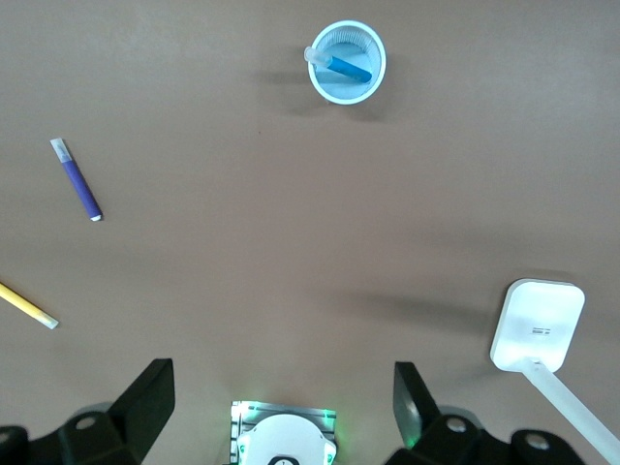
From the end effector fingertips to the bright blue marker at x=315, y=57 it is 14.6 inches.
